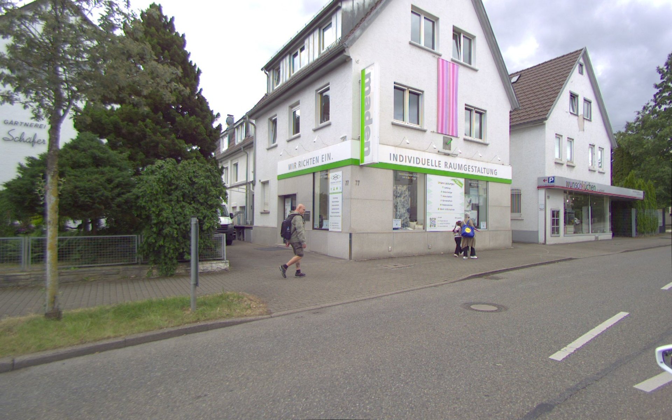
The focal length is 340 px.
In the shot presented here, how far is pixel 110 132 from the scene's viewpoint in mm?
9399

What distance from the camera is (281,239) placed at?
837cm

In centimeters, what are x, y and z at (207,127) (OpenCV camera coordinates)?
(-435, -273, 1147)

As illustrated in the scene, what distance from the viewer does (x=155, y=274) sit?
8147 mm

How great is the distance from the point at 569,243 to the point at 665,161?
2960cm

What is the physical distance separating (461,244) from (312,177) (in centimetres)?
609

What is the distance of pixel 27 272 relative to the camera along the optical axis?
6997 mm

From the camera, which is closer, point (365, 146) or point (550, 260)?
point (365, 146)

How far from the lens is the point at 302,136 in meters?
14.2

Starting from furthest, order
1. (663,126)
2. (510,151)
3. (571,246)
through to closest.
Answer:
(663,126)
(510,151)
(571,246)

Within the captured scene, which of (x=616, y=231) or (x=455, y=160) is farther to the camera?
(x=616, y=231)

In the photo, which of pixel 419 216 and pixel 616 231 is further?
pixel 616 231

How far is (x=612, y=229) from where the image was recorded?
27.6m

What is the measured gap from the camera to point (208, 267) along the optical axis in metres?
8.93

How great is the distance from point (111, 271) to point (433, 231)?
35.1 feet

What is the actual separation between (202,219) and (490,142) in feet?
43.9

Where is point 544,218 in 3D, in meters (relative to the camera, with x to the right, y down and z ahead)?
(11.37, 0.32, 19.03)

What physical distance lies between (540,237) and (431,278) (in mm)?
13580

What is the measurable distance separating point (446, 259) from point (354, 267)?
12.0 ft

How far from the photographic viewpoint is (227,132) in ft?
99.4

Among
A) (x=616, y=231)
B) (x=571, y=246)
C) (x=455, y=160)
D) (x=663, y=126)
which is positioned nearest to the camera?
(x=455, y=160)

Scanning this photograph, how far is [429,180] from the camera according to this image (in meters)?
13.7

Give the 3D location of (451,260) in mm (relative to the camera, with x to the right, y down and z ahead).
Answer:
(3695, 1508, 11306)
